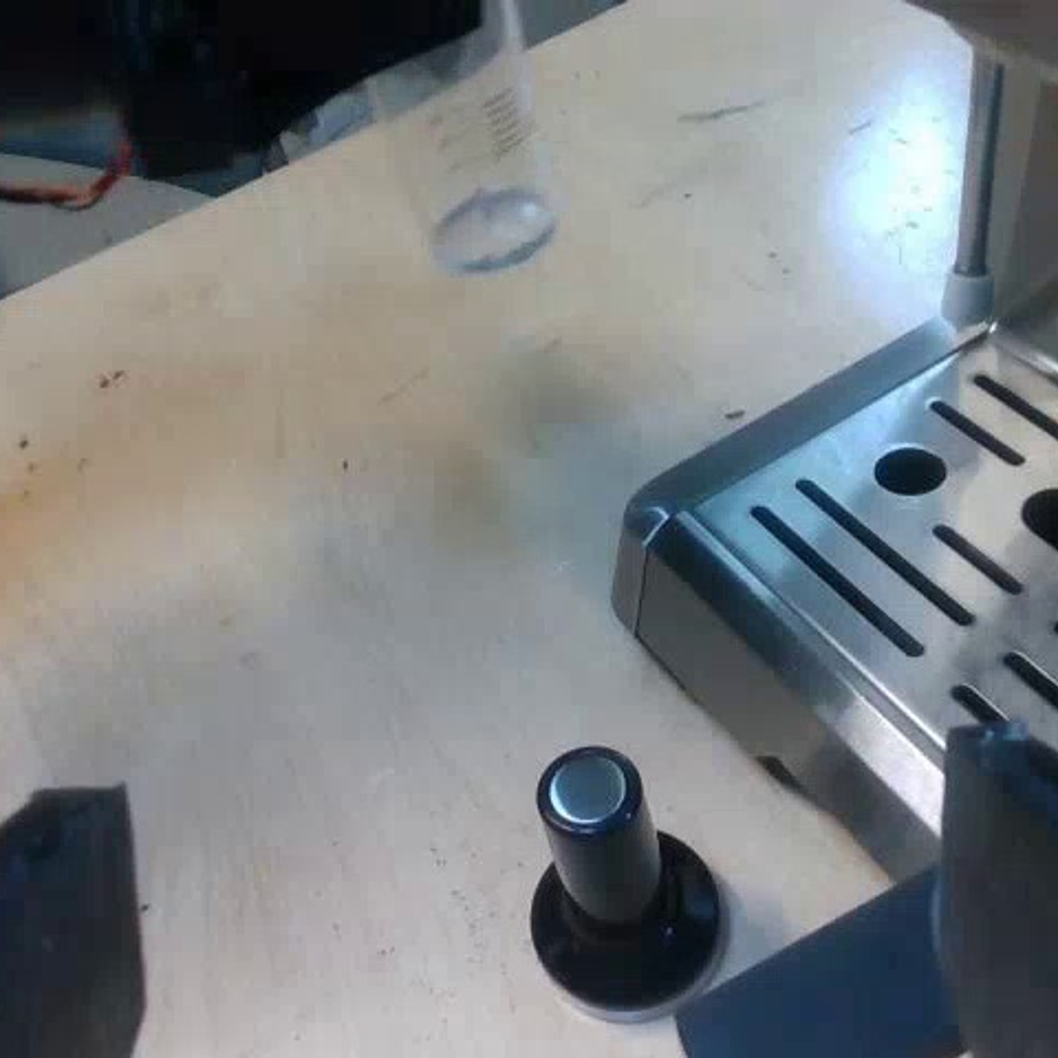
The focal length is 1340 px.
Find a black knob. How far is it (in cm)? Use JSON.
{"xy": [624, 913], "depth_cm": 33.1}
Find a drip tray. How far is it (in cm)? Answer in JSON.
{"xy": [937, 545], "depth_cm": 35.4}
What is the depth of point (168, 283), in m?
0.62
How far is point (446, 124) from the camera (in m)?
0.37
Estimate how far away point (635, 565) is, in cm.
38.9
